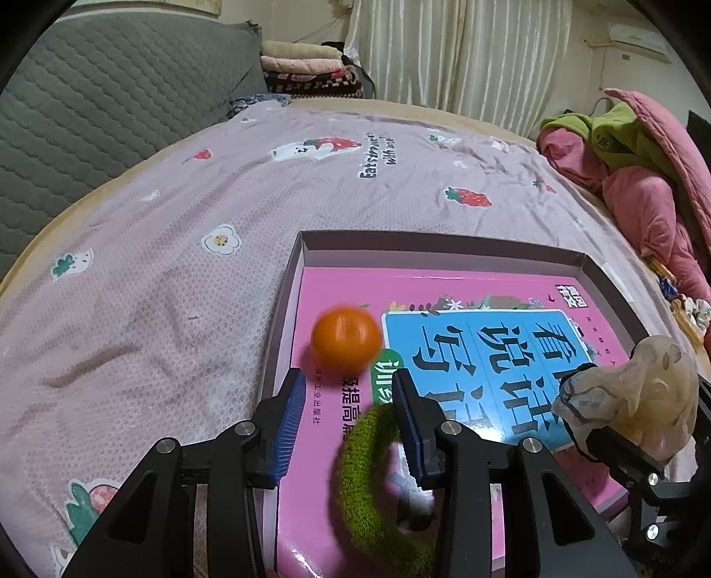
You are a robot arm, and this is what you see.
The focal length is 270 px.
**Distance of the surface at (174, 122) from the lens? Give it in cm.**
59.3

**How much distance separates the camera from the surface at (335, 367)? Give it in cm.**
13.3

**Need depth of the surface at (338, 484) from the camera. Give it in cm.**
10.6

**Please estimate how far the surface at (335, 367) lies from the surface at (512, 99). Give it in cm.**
305.0

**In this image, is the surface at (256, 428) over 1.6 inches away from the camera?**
yes

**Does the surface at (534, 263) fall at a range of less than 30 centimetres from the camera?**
yes

